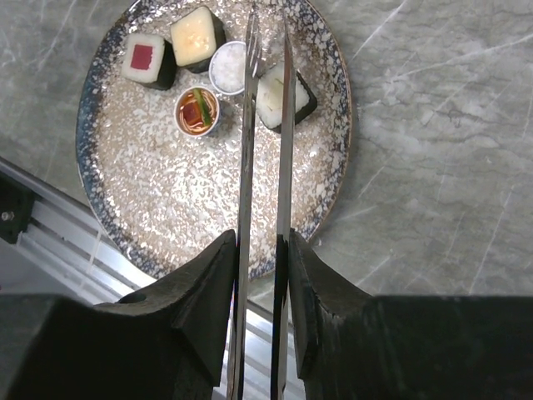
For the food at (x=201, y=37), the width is 4.8 cm.
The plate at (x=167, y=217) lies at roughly 30.9 cm from the camera.
